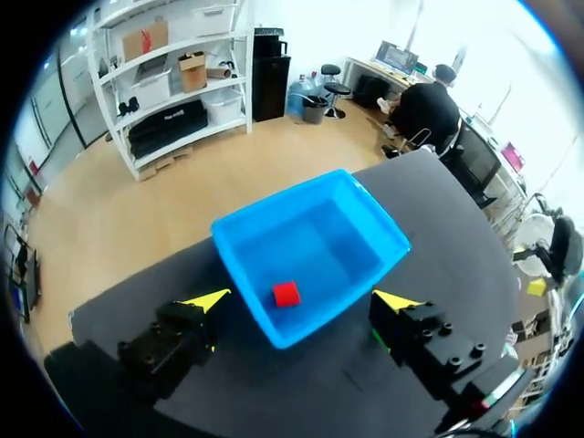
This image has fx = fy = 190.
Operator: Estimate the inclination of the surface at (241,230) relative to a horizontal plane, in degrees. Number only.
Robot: 86
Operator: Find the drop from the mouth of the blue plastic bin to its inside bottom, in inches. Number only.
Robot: 3
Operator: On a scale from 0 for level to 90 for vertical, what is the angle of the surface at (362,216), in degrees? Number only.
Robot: 87
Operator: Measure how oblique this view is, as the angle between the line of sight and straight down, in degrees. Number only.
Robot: 33
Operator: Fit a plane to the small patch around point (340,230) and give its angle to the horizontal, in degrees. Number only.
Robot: 2
